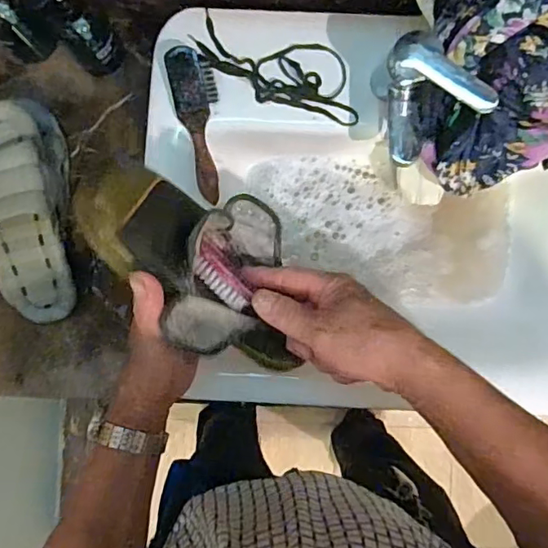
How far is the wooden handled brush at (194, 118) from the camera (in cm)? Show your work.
Edges: (181, 44), (217, 202)
Actual size parallel to the image plane: about 18.5 cm
Size in the image = sqrt((217 - 181)^2 + (202 - 44)^2) = 162 px
Focal length: about 530 px
Distance = focal length * actual size / size in the image = 530 * 18.5 / 162 = 60.5 cm
